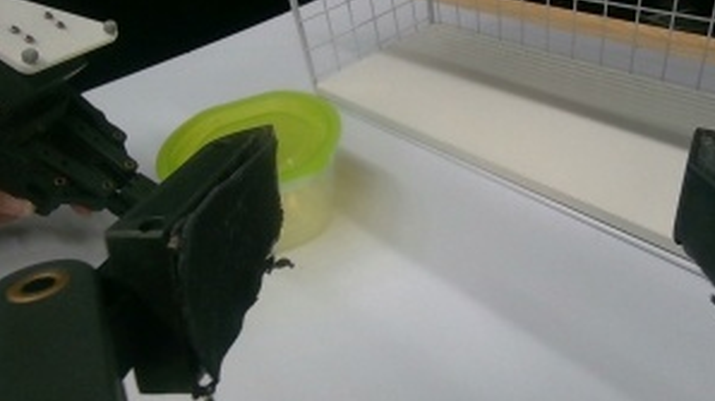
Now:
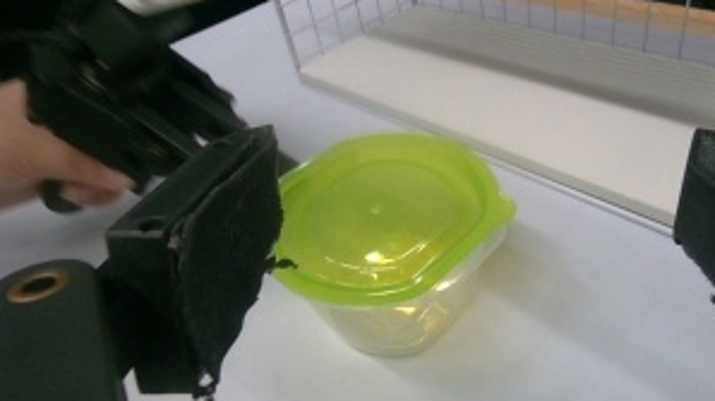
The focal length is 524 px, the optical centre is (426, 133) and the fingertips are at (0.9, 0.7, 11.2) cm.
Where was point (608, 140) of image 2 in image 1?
[624, 168]
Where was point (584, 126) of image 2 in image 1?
[600, 152]
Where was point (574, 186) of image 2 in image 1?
[586, 212]
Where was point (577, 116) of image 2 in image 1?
[593, 143]
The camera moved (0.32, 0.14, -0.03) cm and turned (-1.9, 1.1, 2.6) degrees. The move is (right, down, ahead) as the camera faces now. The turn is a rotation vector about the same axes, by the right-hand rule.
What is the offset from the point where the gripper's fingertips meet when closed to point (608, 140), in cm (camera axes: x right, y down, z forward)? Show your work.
In image 1: (624, 168)
Lens distortion: small
Corrected for the turn = (624, 168) rotated by (1.9, -1.1, -2.6) degrees = (613, 142)
Disparity in x = 613 - 608 = 5 px, too small to triangulate
Estimated depth: about 32.0 cm
Right of the camera = (x - centre x) * depth / focal length = (608 - 426) * 32.0 / 524 = 11.1 cm
Down from the camera = (y - centre y) * depth / focal length = (140 - 133) * 32.0 / 524 = 0.4 cm
Offset = (right, down, depth) - fingertips = (11.1, 0.4, 32.0) - (0.9, 0.7, 11.2) = (10.2, -0.3, 20.8) cm
Between the fingers? no
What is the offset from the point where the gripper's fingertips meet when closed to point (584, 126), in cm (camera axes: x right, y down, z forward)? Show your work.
In image 1: (600, 152)
Lens distortion: small
Corrected for the turn = (600, 152) rotated by (1.9, -1.1, -2.6) degrees = (589, 127)
Disparity in x = 589 - 584 = 5 px, too small to triangulate
Estimated depth: about 33.5 cm
Right of the camera = (x - centre x) * depth / focal length = (584 - 426) * 33.5 / 524 = 10.1 cm
Down from the camera = (y - centre y) * depth / focal length = (126 - 133) * 33.5 / 524 = -0.4 cm
Offset = (right, down, depth) - fingertips = (10.1, -0.4, 33.5) - (0.9, 0.7, 11.2) = (9.2, -1.1, 22.3) cm
Between the fingers? no
